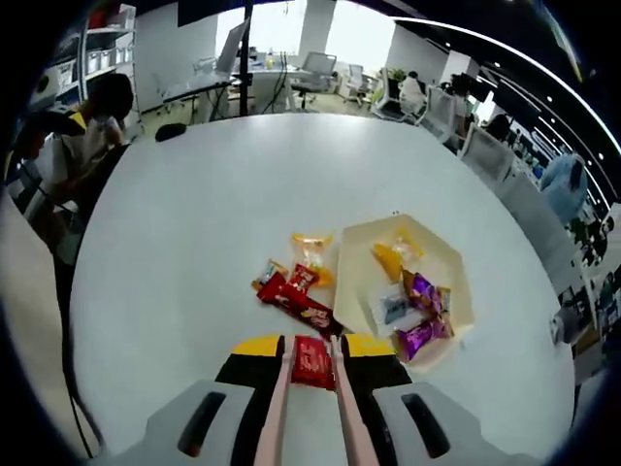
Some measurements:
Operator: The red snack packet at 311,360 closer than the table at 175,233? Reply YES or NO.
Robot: YES
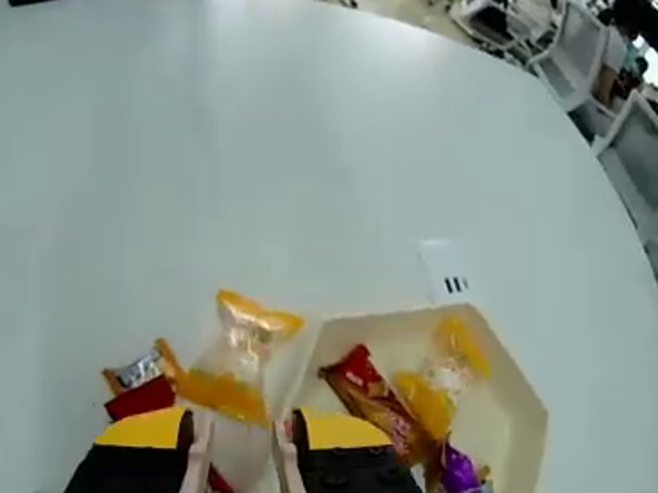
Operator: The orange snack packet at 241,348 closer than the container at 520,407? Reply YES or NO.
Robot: YES
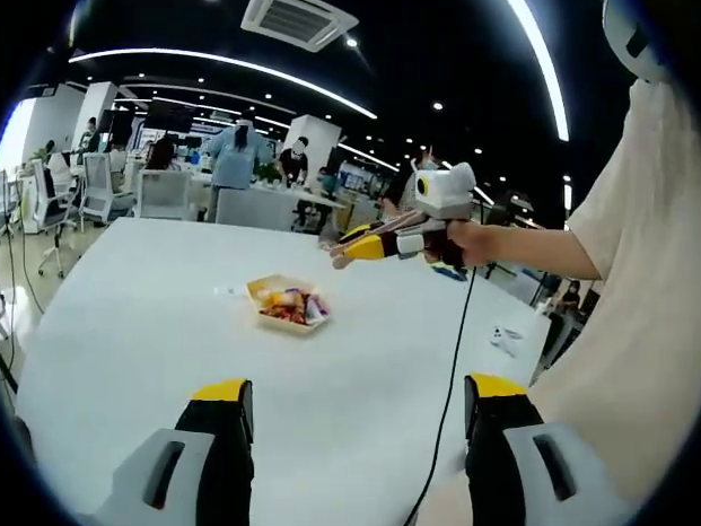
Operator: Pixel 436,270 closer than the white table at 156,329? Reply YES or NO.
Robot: NO
